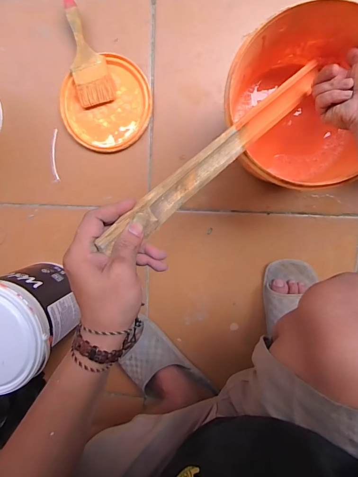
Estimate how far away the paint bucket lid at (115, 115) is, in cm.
58.3
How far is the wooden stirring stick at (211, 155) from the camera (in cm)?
36.1
